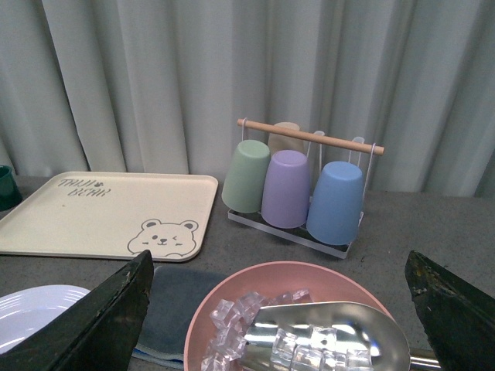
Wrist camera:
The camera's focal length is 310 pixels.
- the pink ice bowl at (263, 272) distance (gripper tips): 265 millimetres
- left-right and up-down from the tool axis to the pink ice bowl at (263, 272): right 9 millimetres, down 191 millimetres
